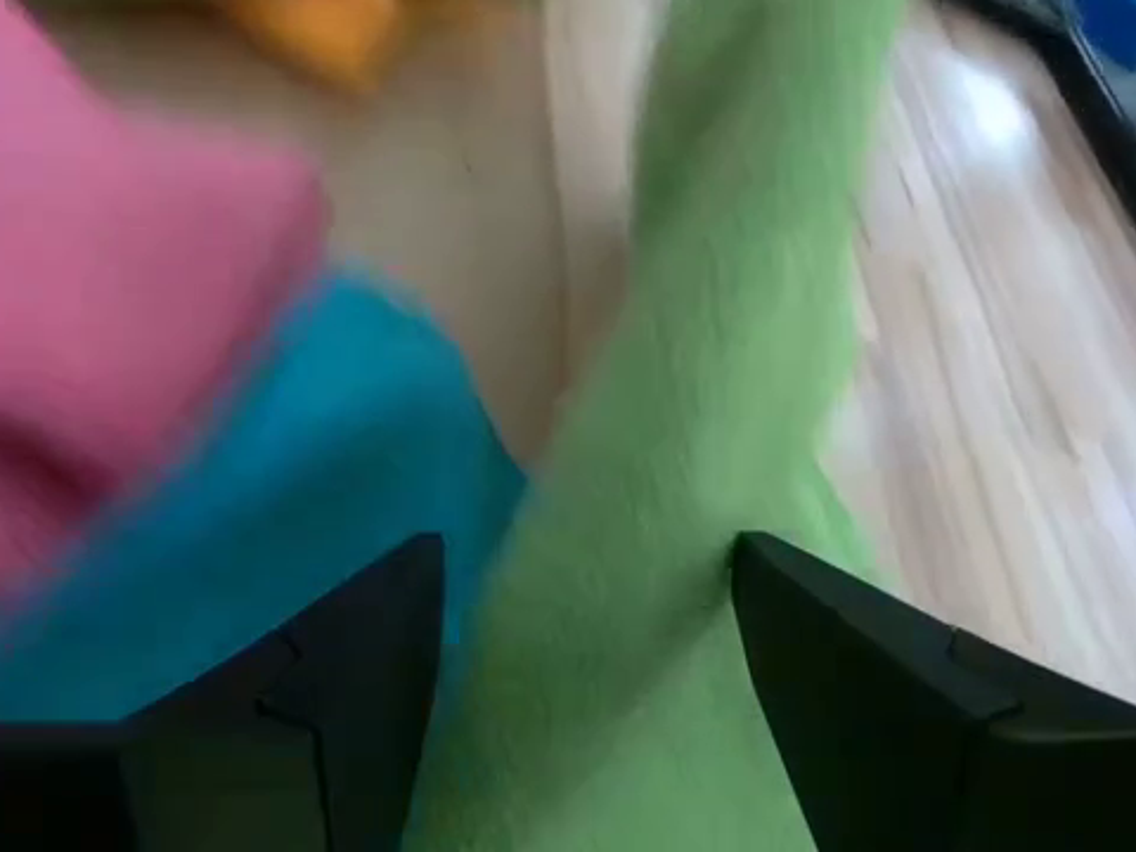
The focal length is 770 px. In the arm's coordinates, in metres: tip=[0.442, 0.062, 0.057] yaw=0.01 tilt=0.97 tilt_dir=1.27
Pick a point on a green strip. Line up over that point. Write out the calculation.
Green strip: at (689, 450)
Where the gripper would land: (601, 563)
Gap right in the picture ≈ 0.006 m
Gap up in the picture ≈ 0.011 m
Picture right, in the arm's axes = (cos(yaw), sin(yaw)) = (cos(0.01), sin(0.01)) = (1.000, 0.010)
Picture up, in the arm's axes = (-sin(yaw), cos(yaw)) = (-0.010, 1.000)
Move = gap right * picture right + gap up * picture up = 0.006 * (1.000, 0.010) + 0.011 * (-0.010, 1.000) = (0.006, 0.011) m
New position = tip + move = (0.442, 0.062) + (0.006, 0.011) = (0.448, 0.073) m
Distance to move = sqrt(0.006^2 + 0.011^2) = 0.013 m
Already lined up (within 0.02 m)? 0.013 < 0.02, so yes
